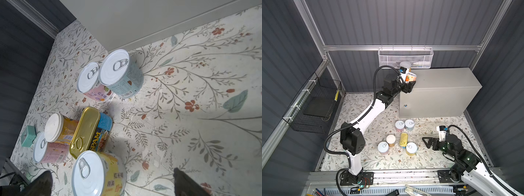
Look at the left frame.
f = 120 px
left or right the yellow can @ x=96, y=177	Left
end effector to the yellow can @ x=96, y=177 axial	0.06 metres
